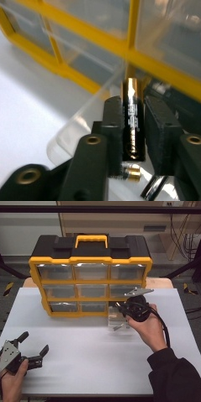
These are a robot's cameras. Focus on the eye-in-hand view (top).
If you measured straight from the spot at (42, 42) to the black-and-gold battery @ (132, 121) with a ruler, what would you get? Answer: 24.8 cm.
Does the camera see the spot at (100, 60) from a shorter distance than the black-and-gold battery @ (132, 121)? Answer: Nope.
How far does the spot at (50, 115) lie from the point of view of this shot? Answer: 26.7 cm.
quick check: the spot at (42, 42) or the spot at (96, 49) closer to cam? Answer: The spot at (96, 49).
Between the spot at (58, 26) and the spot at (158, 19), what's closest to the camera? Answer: The spot at (158, 19).
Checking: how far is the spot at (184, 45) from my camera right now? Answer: 12.4 cm.
